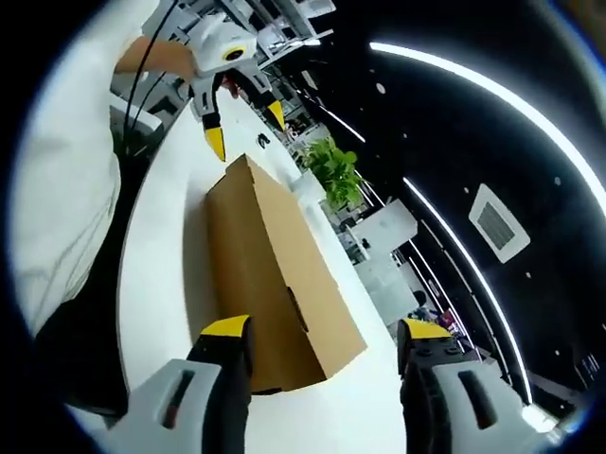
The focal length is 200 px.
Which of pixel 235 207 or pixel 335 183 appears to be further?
pixel 335 183

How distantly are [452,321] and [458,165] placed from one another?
253.2 centimetres

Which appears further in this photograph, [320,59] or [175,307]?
[320,59]

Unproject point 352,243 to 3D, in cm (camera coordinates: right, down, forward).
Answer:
(73.5, 29.1, 429.7)

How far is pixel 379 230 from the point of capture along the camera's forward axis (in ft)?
16.555

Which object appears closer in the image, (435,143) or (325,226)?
(325,226)

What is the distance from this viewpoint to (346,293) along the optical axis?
0.697 metres

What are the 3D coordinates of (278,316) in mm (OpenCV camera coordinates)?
(-33, 71, 151)

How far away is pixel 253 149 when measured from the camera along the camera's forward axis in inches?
28.24

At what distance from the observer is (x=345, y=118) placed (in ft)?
15.516

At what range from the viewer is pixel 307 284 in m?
0.199

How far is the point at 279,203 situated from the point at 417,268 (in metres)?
5.458

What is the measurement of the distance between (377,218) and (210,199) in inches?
200.31

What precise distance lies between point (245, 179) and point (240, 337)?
206 mm

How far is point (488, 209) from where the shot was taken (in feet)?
6.058

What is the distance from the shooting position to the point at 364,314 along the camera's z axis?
745mm

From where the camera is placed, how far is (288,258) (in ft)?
0.644

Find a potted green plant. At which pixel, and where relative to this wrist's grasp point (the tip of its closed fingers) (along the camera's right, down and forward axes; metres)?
(333,171), offset (0.053, -0.308, 0.705)

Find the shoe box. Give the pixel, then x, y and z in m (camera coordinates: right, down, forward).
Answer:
(275, 275), at (-0.038, 0.040, 0.167)
